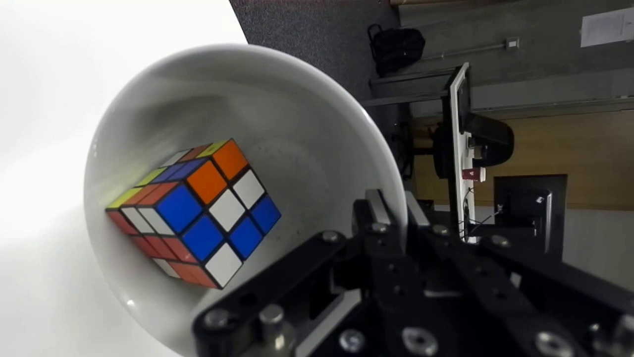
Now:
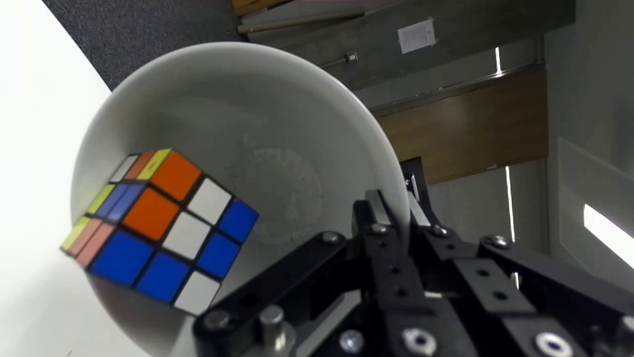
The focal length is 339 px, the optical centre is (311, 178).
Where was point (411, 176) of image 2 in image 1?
[547, 194]
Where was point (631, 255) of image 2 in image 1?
out of view
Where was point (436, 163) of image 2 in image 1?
[588, 186]
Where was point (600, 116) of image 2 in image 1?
out of view
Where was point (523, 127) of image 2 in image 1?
out of view
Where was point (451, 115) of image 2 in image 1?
[628, 133]
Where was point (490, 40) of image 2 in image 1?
out of view
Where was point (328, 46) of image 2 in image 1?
[486, 28]
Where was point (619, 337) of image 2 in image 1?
on the gripper
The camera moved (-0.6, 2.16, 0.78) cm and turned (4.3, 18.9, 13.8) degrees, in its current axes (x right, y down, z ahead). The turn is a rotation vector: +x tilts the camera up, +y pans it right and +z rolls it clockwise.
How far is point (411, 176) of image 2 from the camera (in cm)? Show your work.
Match in image 1: (547, 194)
Lens distortion: small
Corrected for the turn = (547, 194) rotated by (-4.3, -18.9, -13.8) degrees = (409, 179)
Shift in y = 179 - 176 = 3 px, too small to triangulate
Depth ≈ 240.9 cm
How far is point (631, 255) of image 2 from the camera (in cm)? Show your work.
Match in image 1: out of view, so can't triangulate
Depth ≈ 296.9 cm
